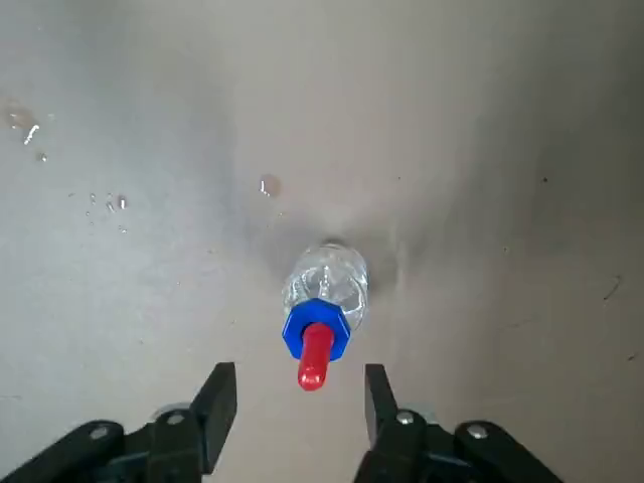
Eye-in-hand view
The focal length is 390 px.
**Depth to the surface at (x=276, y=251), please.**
I'd say 30.9 centimeters.

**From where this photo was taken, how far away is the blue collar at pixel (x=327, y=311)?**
It's roughly 20.3 centimeters from the lens.

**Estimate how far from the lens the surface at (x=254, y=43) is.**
I'd say 27.7 centimeters.

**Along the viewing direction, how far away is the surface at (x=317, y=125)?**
Roughly 28.4 centimeters from the viewpoint.

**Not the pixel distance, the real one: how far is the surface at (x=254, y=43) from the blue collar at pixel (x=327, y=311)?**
Roughly 19.9 centimeters.

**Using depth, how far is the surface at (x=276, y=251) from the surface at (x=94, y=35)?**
Looks like 21.1 centimeters.

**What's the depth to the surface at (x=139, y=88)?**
The surface at (x=139, y=88) sits about 29.4 centimeters away.

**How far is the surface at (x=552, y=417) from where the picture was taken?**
The depth is 31.4 centimeters.

